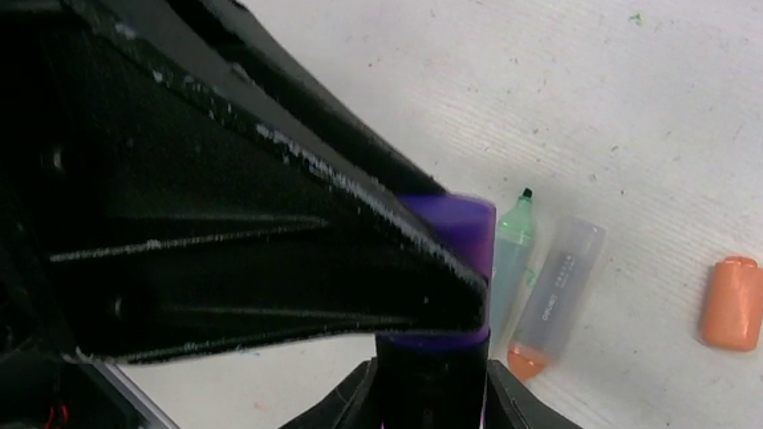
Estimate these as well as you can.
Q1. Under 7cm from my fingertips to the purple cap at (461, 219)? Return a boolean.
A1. true

